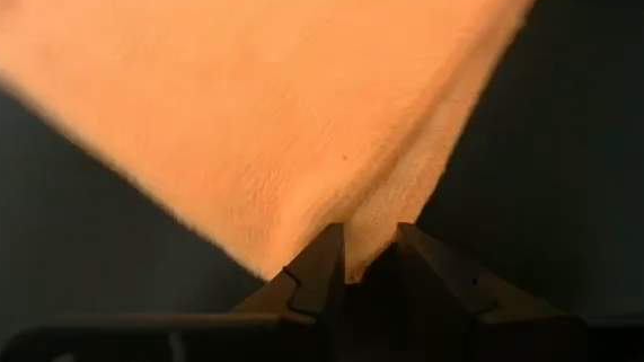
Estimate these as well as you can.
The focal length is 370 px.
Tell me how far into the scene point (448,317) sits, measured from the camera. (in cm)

7 cm

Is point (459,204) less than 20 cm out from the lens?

yep

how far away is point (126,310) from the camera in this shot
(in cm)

12 cm

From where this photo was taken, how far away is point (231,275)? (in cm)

12 cm

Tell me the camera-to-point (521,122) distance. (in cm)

12 cm

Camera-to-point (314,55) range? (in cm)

12 cm

